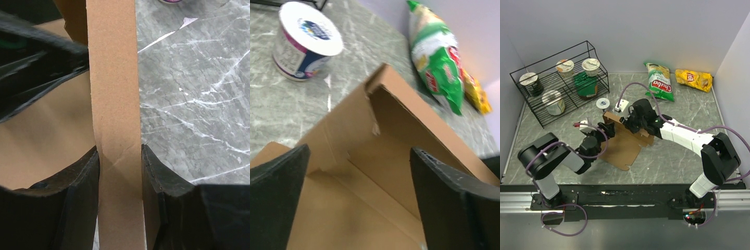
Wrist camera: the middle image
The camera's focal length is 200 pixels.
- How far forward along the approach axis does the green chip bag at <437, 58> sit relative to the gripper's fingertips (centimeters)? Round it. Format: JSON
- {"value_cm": 28}
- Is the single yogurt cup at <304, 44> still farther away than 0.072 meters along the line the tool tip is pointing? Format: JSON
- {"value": true}
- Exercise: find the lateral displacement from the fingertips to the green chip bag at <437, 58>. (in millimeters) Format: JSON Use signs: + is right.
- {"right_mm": 144}
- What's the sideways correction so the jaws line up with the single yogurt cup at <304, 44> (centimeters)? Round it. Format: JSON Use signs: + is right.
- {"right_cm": -6}
